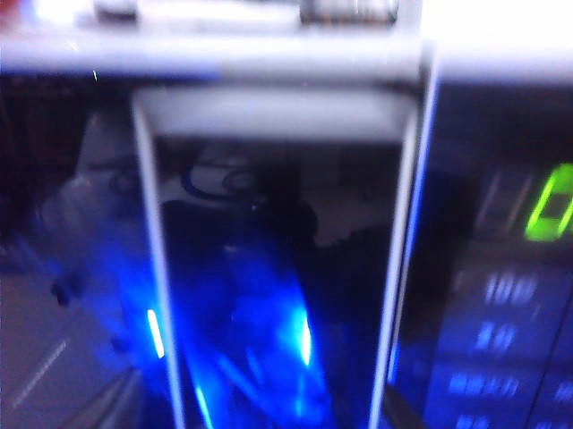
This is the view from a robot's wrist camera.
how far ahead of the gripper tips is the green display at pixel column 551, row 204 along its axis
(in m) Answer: 0.013 meters
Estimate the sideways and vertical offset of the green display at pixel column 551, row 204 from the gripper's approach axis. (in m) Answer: Right by 0.063 meters, then up by 0.039 meters
